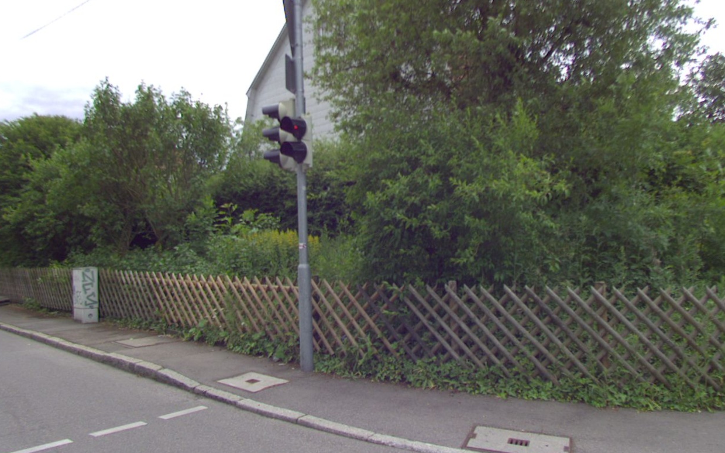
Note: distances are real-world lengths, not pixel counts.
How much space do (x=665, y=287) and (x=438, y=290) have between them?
2.24 meters

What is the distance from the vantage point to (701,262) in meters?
6.97

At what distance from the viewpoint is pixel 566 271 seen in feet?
21.0

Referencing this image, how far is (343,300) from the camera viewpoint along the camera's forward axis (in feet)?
25.7

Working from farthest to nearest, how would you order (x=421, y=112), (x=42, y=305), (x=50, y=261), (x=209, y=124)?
(x=50, y=261)
(x=42, y=305)
(x=209, y=124)
(x=421, y=112)

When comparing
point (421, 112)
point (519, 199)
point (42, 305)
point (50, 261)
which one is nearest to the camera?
point (519, 199)

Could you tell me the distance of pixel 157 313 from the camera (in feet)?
32.8

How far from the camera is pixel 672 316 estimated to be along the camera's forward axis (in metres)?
5.57

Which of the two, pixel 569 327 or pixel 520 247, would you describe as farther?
pixel 520 247

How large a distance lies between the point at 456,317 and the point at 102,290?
8630 millimetres

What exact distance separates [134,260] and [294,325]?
7.69 metres

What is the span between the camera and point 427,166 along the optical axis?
6796mm

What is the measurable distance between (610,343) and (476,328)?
124 cm

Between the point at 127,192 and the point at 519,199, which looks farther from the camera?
the point at 127,192

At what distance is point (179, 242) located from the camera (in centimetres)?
1236

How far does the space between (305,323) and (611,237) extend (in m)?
3.78

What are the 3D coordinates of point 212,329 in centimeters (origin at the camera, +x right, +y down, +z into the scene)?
(-224, 150, 855)

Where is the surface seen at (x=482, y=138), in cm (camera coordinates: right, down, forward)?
(134, -96, 669)

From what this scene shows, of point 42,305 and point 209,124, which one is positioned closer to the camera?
point 209,124

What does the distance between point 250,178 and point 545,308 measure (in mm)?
9792

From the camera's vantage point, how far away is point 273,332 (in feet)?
25.7

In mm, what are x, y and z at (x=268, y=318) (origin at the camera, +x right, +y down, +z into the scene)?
(-1251, 1184, 7685)

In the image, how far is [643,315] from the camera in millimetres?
5568
